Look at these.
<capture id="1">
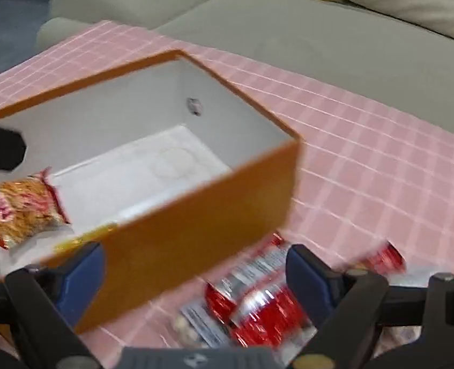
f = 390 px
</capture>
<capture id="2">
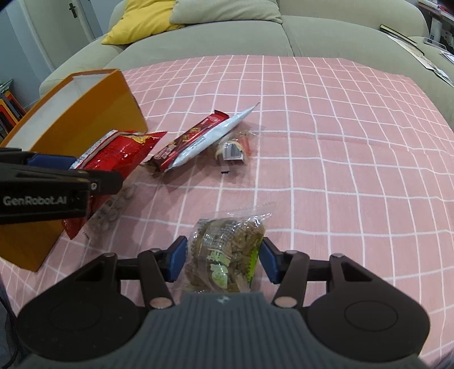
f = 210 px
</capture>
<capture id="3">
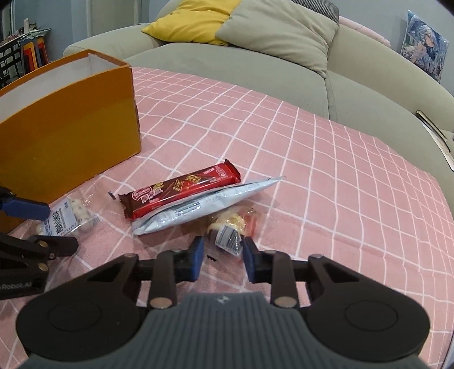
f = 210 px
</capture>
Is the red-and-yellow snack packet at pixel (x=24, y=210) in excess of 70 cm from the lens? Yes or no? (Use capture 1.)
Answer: No.
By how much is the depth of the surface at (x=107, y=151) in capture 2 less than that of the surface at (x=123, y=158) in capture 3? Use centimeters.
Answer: 7.4
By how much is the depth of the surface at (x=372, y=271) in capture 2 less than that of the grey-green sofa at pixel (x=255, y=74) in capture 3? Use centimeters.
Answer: 35.4
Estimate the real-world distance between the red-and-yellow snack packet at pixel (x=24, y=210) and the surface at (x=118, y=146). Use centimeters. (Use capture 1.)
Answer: 16.4
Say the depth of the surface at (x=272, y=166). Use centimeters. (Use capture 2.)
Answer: 23.7
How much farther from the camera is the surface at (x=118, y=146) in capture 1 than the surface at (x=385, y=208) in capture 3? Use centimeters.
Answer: 25.6
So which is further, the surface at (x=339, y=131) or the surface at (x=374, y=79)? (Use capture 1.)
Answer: surface at (x=374, y=79)
